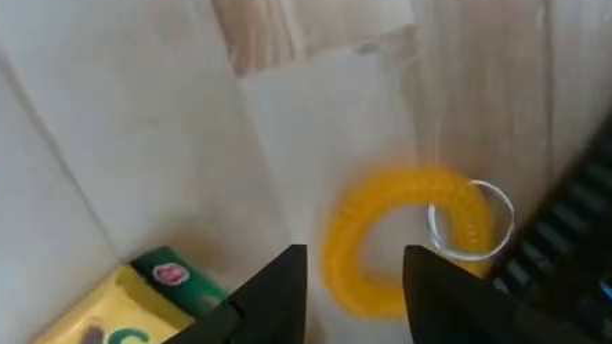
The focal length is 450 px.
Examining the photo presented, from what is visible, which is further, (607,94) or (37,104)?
(607,94)

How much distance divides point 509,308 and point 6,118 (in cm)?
10.7

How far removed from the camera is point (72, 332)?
0.111 metres

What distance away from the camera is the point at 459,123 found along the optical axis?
0.118 m

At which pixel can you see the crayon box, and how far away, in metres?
(134, 322), 0.113 metres

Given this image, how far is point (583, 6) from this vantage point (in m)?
0.111

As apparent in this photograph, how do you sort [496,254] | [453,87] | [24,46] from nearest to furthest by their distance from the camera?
[24,46] < [453,87] < [496,254]

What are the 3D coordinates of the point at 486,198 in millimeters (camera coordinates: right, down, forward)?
(53, 8, 129)

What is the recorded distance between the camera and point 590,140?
0.127 metres

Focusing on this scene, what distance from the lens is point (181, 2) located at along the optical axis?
3.76 inches

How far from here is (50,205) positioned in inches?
4.24

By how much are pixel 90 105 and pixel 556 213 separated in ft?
0.406

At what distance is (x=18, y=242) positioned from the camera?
0.361 ft

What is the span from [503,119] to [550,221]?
0.033 meters

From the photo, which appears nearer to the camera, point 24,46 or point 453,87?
point 24,46

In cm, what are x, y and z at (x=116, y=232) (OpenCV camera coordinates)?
(-4.8, 1.5, 11.4)

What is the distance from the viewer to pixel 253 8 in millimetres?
99

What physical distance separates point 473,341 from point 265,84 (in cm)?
6.9
